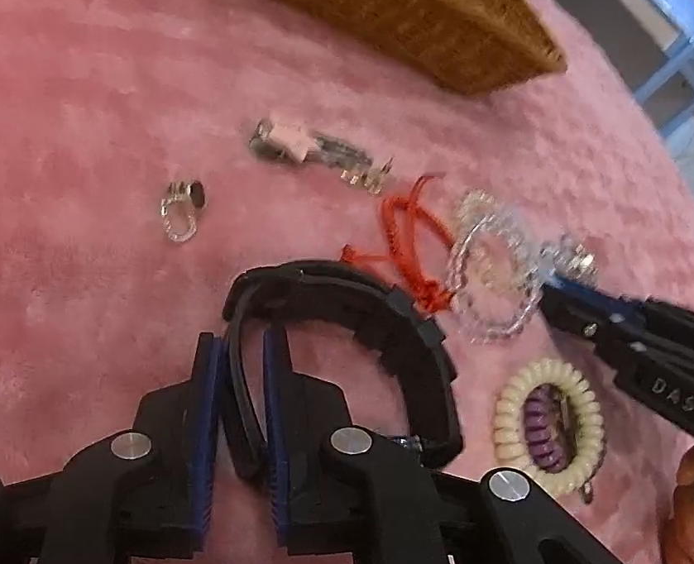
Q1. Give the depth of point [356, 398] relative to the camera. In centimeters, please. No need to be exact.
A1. 15 centimeters

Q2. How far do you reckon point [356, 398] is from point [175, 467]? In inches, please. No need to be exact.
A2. 3 inches

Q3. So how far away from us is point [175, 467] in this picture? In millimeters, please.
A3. 75 millimeters

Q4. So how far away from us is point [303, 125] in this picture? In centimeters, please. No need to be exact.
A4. 19 centimeters

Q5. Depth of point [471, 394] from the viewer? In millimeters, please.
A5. 182 millimeters

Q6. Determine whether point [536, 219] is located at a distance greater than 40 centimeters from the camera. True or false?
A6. False

